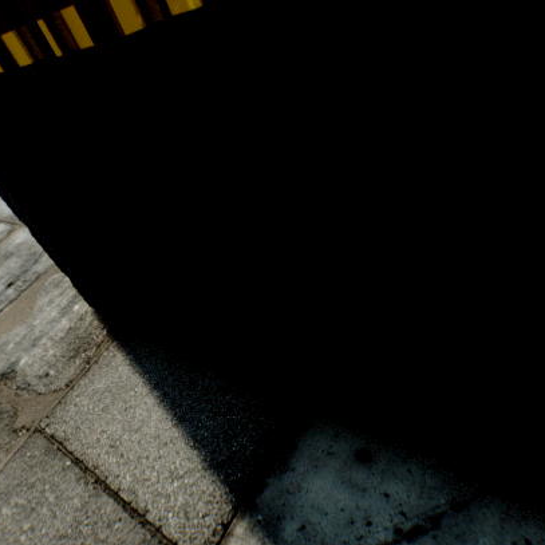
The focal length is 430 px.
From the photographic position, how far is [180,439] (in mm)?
3093

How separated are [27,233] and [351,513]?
6.13 m

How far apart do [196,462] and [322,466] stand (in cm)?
85

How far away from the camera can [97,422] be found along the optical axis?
3396 mm

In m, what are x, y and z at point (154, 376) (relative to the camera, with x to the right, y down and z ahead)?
(-1.01, 0.87, 3.57)

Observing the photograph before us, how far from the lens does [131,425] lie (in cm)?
329

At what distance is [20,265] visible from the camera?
568cm

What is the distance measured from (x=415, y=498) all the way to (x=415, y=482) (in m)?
0.08

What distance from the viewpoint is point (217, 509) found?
2.69m

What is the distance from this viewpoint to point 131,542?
2677 millimetres

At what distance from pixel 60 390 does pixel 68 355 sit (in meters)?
0.40

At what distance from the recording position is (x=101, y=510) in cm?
287

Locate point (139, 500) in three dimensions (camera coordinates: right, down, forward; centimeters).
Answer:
(-90, 150, 286)

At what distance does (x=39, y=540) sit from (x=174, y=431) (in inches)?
43.8

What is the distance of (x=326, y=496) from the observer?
2.60 m

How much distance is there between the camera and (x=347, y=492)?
2586 mm

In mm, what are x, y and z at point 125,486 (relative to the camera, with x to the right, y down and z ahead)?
(-1034, 1469, 2947)
